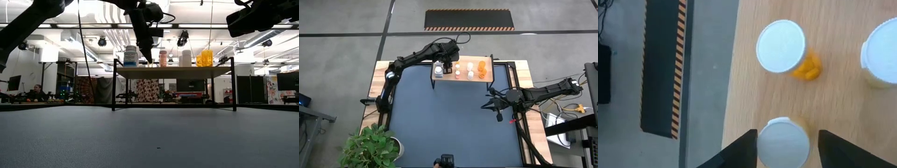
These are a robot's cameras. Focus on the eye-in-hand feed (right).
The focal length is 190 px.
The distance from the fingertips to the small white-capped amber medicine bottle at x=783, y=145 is 1.4 cm.
